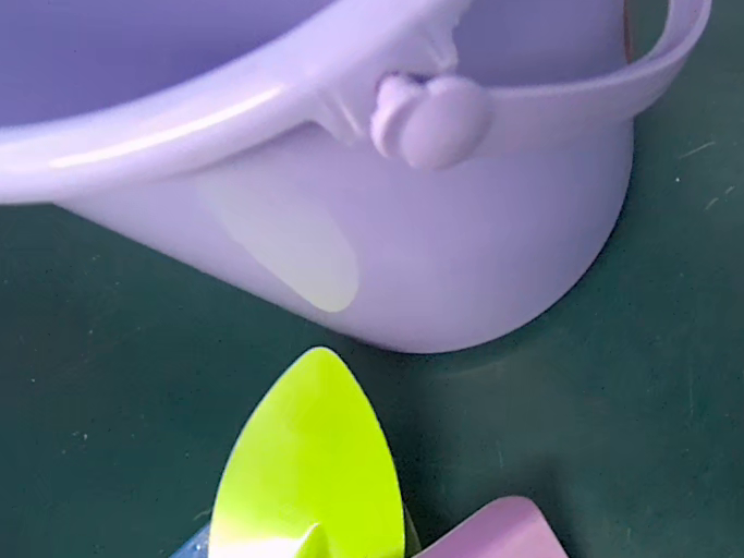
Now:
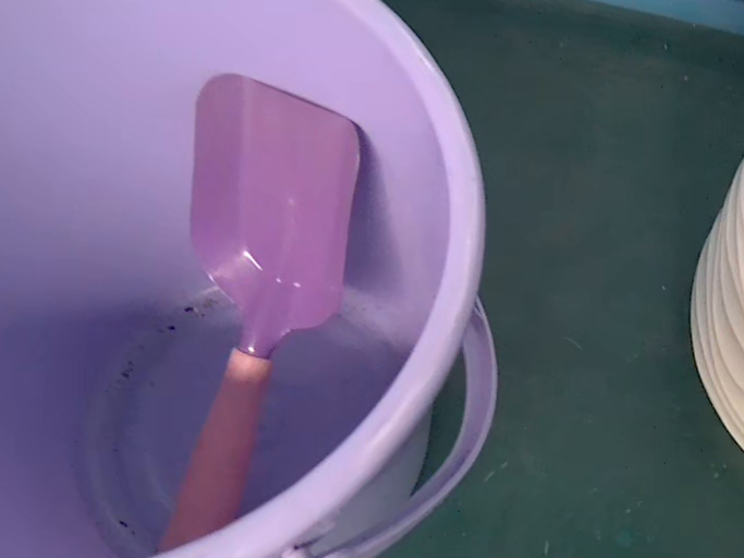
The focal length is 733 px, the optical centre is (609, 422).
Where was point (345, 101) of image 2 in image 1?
out of view
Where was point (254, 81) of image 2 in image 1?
out of view
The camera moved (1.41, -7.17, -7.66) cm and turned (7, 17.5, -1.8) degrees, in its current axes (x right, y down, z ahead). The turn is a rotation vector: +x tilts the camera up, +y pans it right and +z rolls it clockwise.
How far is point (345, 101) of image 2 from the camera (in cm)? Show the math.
Match in image 1: out of view, so can't triangulate
Depth by eye: about 27.2 cm
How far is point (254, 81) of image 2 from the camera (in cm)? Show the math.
Match in image 1: out of view, so can't triangulate
Depth by eye: about 27.8 cm
